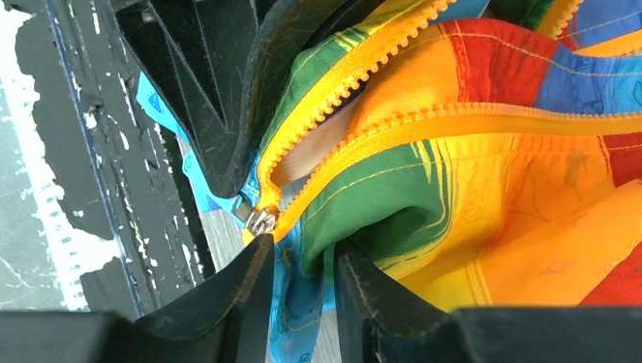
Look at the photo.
Say whether pixel column 115, row 132 is located less than 23 centimetres from the camera that shot this. Answer yes or no. No.
In this picture, how far from the camera is pixel column 630, row 41? 18.1 centimetres.
Is pixel column 271, row 12 at a shallower depth than pixel column 326, row 158? Answer yes or no. Yes.
From the camera, how far is pixel column 500, row 284? About 14.0 centimetres.
What's the depth of pixel column 67, row 62 in this frame? Estimated at 30.3 centimetres.
Distance from camera to pixel column 165, row 169: does it exceed 63 centimetres? Answer yes or no. No.
